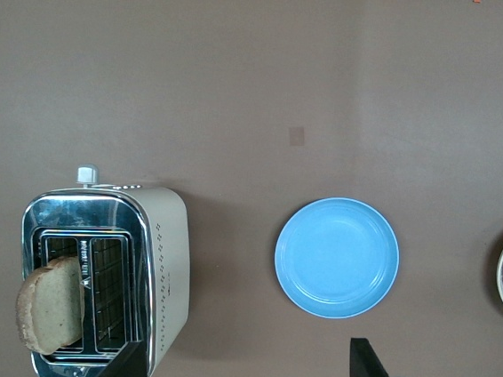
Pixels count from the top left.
What does the bread slice @ 51,295 measure lengthwise? A rough figure will do. Spell it out.
Answer: Ten centimetres
Width of the bread slice @ 51,295 please. A rough figure will do. Spell it out.
Answer: Seven centimetres
